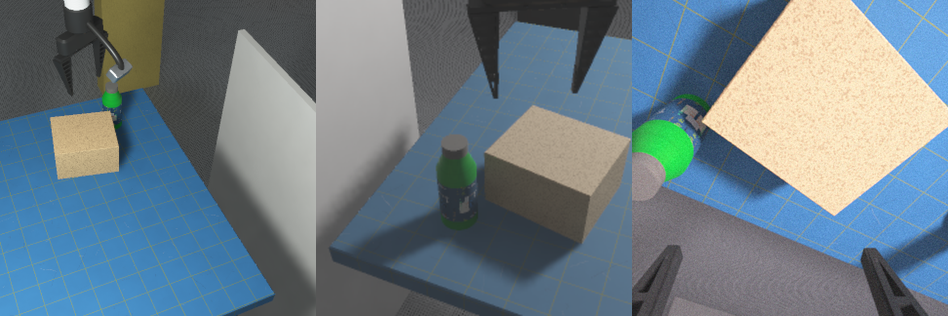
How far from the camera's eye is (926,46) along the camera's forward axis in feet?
0.787

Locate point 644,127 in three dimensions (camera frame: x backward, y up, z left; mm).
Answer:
(-175, 22, 105)

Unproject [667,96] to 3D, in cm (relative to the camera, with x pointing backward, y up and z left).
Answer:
(-24.9, 6.3, 12.6)

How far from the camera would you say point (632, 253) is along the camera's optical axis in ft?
5.511

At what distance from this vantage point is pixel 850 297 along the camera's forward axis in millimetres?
2001

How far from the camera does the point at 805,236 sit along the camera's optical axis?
354 mm

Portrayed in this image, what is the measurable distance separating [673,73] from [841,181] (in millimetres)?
188

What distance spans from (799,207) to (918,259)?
201 mm

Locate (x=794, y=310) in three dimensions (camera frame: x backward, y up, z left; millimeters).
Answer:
(-2062, -1221, -32)

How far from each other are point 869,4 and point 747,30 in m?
0.107

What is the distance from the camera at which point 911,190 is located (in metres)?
0.322

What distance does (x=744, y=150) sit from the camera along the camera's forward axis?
0.192 m

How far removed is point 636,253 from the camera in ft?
5.515

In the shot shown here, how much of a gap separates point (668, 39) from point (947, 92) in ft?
0.899

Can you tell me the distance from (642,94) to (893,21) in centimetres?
24.7

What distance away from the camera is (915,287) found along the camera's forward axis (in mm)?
418

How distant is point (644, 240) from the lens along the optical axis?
1.624m
